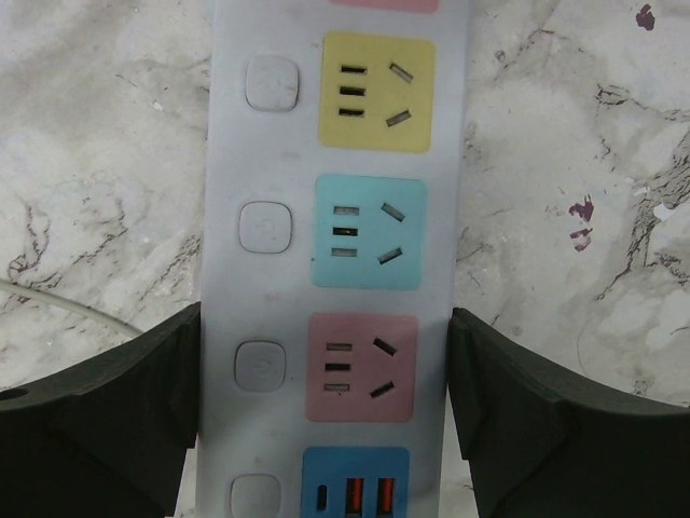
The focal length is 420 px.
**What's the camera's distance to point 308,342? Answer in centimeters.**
12.8 centimeters.

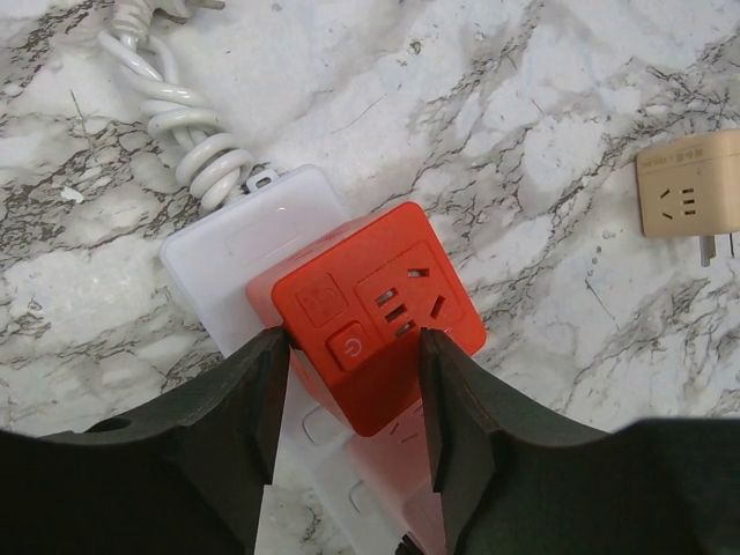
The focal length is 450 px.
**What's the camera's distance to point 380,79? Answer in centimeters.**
24.0 centimeters.

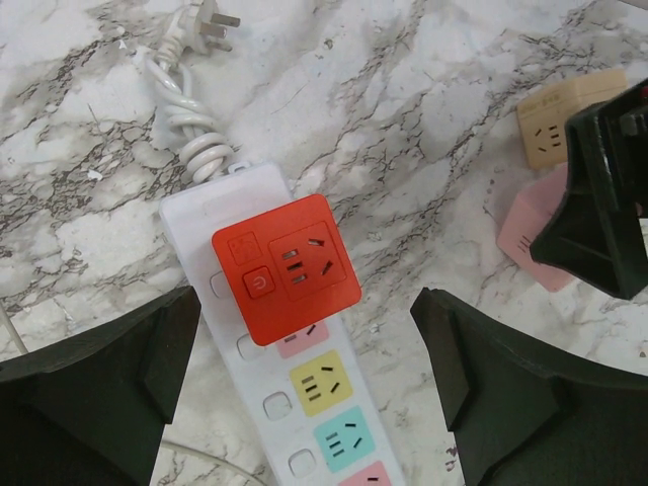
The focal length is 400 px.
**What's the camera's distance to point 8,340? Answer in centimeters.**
23.8 centimeters.

